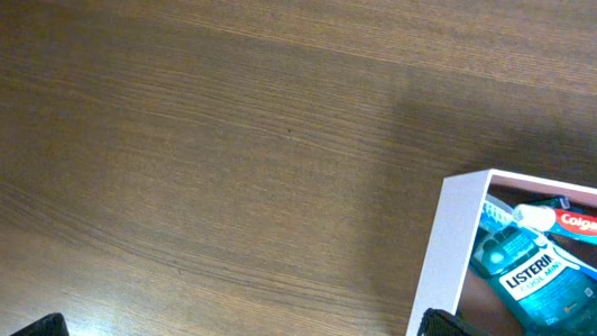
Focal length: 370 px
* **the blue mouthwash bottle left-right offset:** Right 26.7 cm
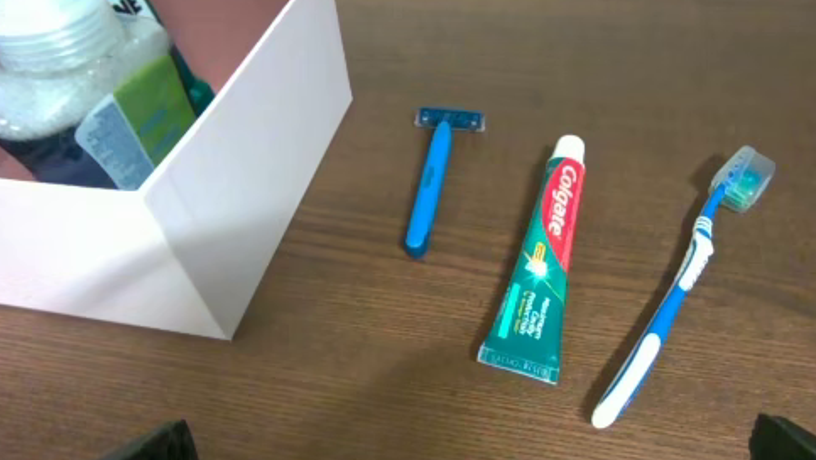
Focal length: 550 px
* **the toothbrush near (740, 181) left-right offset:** Right 15.0 cm
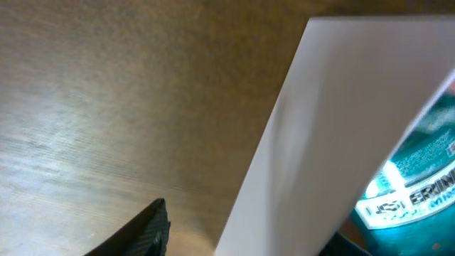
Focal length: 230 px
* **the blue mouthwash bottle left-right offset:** Right 9.7 cm
